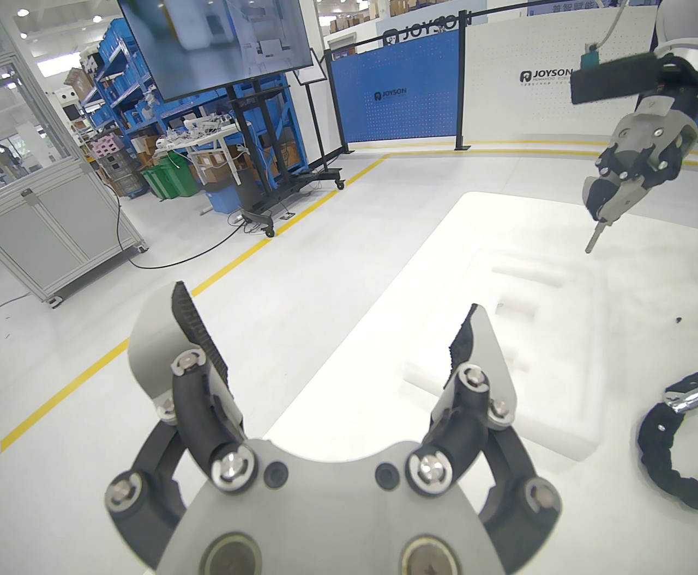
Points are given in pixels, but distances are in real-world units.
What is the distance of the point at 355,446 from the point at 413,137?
11.640 ft

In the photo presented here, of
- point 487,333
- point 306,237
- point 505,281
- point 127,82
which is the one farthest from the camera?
point 127,82

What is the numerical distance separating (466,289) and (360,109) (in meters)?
3.63

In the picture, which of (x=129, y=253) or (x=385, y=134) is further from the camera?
(x=385, y=134)

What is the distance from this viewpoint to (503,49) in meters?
2.10

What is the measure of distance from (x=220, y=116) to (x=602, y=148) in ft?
11.37

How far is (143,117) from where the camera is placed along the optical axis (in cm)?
358.4

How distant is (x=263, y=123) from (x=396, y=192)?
1.44 metres

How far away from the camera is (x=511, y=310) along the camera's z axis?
14.46 inches

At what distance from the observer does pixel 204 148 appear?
8.645 feet

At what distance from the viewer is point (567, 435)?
9.67 inches

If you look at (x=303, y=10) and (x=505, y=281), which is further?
(x=303, y=10)

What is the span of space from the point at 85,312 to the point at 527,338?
2629 millimetres

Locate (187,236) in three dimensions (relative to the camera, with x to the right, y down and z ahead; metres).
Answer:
(-1.462, -0.569, 2.574)

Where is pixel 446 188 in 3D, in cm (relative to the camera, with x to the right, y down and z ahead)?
(94.1, -87.1, 214.5)

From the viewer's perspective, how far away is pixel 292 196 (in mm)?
2763

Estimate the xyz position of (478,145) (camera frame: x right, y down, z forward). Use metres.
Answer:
(1.582, -1.609, 2.757)

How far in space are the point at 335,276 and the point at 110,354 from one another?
137.7 cm

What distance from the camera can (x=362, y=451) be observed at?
0.949 feet

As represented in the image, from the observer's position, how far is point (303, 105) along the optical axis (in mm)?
2906

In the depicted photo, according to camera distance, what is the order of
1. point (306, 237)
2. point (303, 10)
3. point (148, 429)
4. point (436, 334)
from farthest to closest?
1. point (303, 10)
2. point (306, 237)
3. point (148, 429)
4. point (436, 334)

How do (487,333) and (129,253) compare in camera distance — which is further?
(129,253)

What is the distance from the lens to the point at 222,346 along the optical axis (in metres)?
1.30
